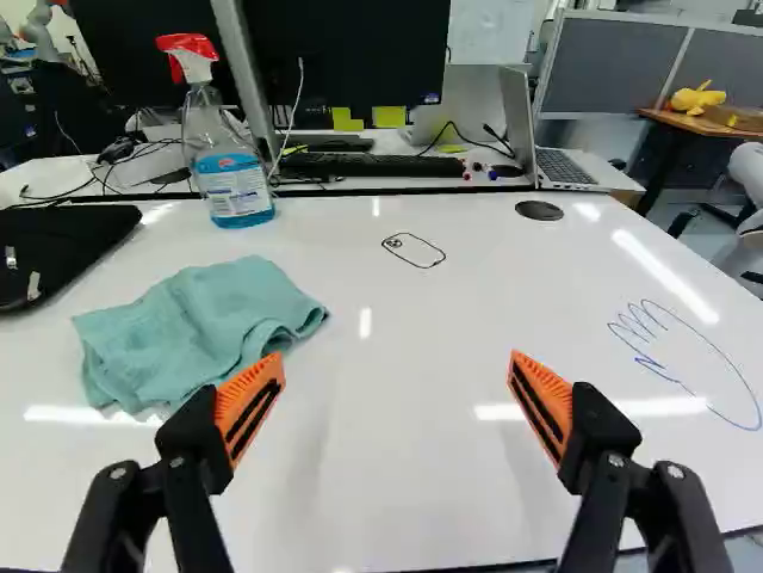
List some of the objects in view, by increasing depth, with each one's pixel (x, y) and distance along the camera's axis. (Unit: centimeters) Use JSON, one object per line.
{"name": "teal cloth", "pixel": [197, 327], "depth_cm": 28.4}
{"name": "spray bottle", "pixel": [225, 168], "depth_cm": 44.6}
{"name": "black computer monitor", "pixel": [119, 36], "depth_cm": 49.7}
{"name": "black computer mouse", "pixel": [529, 209], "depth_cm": 55.9}
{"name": "black computer monitor", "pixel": [363, 54], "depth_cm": 57.5}
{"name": "black keyboard", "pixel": [310, 165], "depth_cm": 66.2}
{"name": "silver laptop", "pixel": [549, 168], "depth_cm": 68.5}
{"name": "yellow sticky note", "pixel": [342, 121], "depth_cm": 68.9}
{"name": "yellow sticky note", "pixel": [383, 116], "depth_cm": 70.6}
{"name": "black computer mouse", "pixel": [500, 171], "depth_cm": 70.8}
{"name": "black keyboard", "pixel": [553, 164], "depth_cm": 71.3}
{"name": "yellow plush toy", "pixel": [693, 102], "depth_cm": 199.5}

